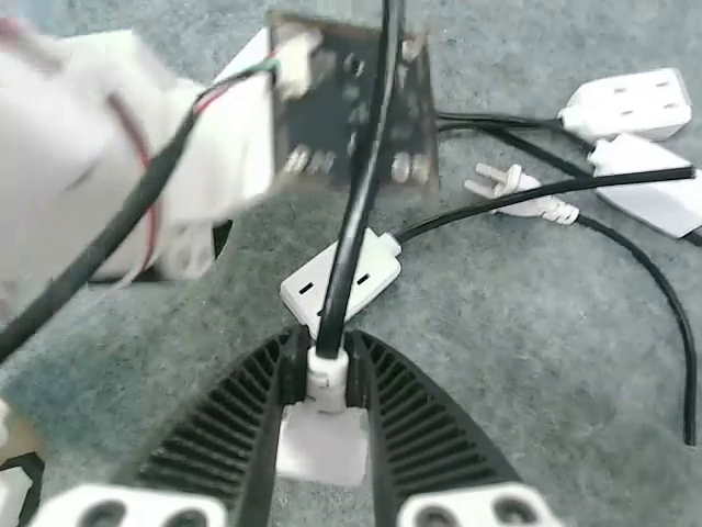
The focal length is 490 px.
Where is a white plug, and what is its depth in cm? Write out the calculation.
Pixel: (647, 104)
Edges: (619, 75), (628, 132)
Size in pixels = √((628 − 619)² + (132 − 75)²) = 58 px
Actual size ≈ 2.9 cm
Depth = focal length × actual size / size in pixels = 490 × 2.9 / 58 = 24.5 cm
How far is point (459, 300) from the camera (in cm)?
23.3
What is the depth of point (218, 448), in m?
0.09
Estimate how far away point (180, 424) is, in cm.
9.1
